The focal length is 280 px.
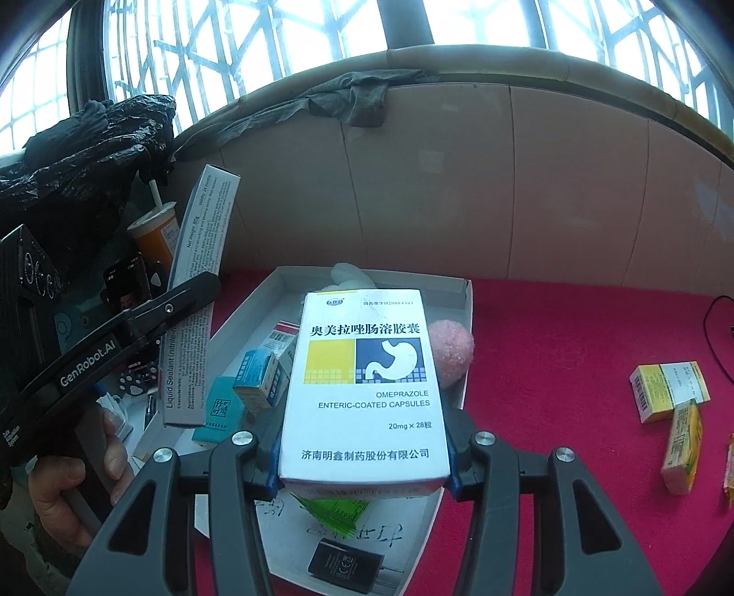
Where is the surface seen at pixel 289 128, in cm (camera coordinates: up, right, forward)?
(23.4, -9.4, 29.8)

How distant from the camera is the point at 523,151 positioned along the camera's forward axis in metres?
0.242

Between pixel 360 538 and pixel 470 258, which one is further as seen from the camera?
pixel 470 258

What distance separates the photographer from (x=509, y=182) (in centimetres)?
27.2

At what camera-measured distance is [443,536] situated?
0.145 metres

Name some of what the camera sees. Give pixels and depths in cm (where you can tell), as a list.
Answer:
- tray [464,294]
- pink plush ball [452,351]: 19.1 cm
- teal packet [220,408]: 22.0 cm
- green packet [335,509]: 14.7 cm
- black cable [705,329]
- grey rag [363,99]: 24.1 cm

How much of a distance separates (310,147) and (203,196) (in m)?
0.207

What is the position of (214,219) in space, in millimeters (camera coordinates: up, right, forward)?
(61, -98, 162)

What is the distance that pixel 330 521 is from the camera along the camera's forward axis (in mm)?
144

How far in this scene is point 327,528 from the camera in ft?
0.524

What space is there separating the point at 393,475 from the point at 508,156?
325 mm

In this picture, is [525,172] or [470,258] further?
[470,258]

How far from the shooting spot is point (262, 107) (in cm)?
29.4

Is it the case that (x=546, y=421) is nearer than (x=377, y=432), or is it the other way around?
(x=377, y=432)

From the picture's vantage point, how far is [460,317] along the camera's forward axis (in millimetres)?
303

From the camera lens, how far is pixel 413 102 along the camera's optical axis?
0.245 meters

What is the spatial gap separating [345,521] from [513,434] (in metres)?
0.148

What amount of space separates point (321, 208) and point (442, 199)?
0.161m
